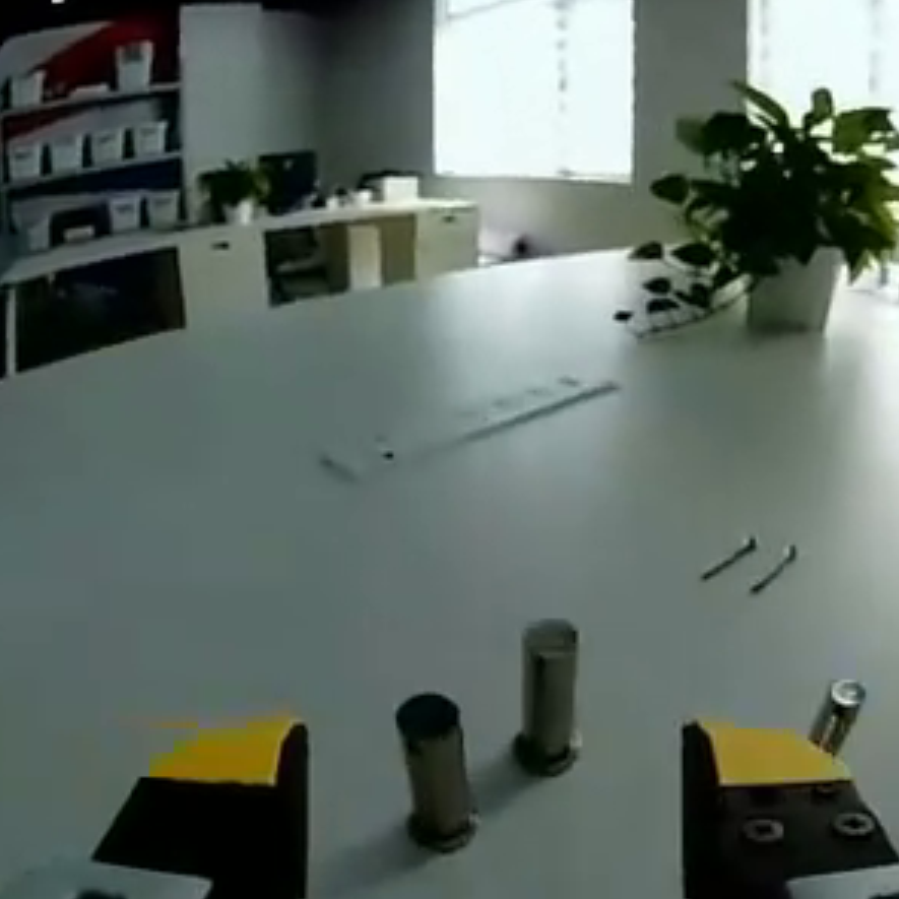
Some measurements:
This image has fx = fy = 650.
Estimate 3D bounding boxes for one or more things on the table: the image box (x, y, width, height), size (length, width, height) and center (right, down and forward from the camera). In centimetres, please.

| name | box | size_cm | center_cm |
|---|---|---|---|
| metal cylinder | [396, 692, 82, 158] | [2.1, 1.6, 6.4] | [-0.4, 10.9, 19.2] |
| metal cylinder | [512, 619, 67, 158] | [2.0, 1.8, 6.4] | [3.5, 9.4, 21.9] |

